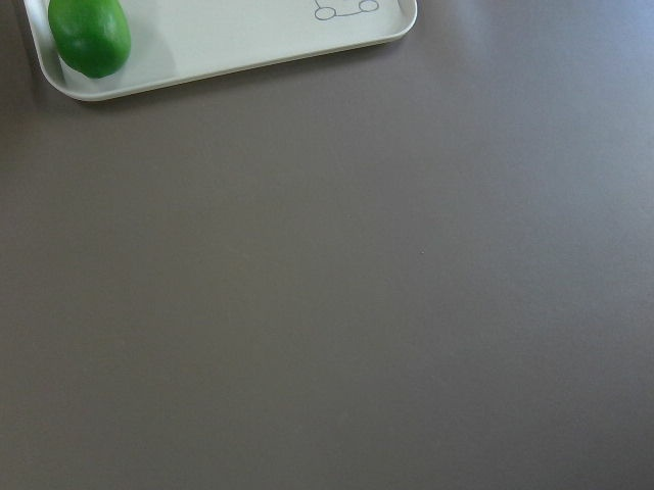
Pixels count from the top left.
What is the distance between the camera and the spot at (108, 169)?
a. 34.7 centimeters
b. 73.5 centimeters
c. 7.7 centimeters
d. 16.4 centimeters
a. 34.7 centimeters
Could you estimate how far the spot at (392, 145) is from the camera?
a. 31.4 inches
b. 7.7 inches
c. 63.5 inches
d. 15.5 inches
d. 15.5 inches
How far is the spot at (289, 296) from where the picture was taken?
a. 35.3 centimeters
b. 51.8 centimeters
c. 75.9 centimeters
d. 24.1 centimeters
a. 35.3 centimeters
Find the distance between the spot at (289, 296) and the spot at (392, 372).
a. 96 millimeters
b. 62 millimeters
a. 96 millimeters
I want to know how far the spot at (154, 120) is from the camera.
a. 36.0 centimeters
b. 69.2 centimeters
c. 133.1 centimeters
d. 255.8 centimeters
a. 36.0 centimeters
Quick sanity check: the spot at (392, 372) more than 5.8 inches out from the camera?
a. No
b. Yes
b. Yes
